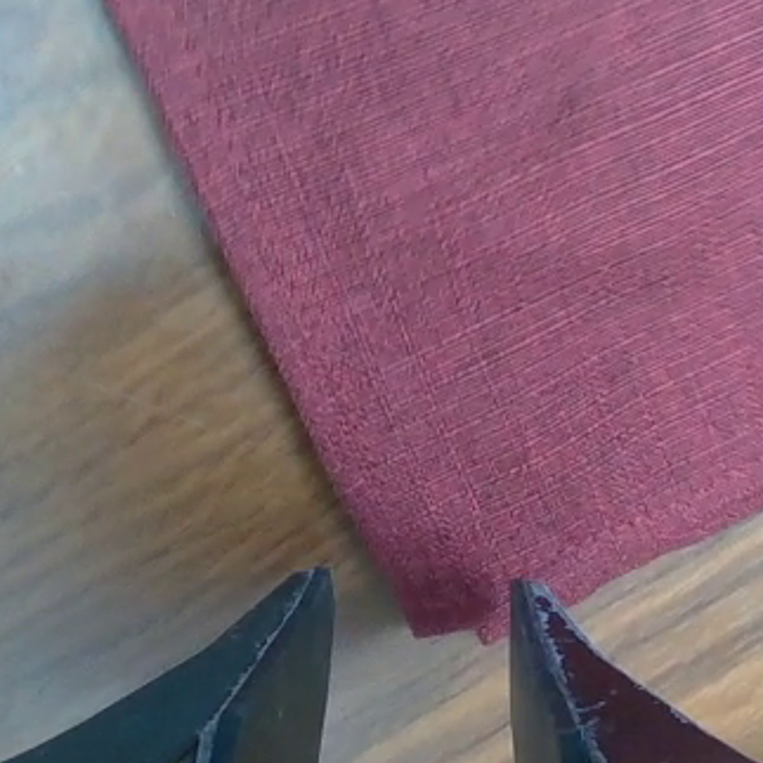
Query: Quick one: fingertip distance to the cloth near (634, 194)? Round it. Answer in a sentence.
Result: The Euclidean distance from the gripper fingertips to the cloth is 3 inches.
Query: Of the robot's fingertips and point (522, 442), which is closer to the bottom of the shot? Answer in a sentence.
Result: The robot's fingertips are closer to the bottom edge than point (522, 442).
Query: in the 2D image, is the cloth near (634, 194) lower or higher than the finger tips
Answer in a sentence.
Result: The cloth near (634, 194) is higher in the 2D image.
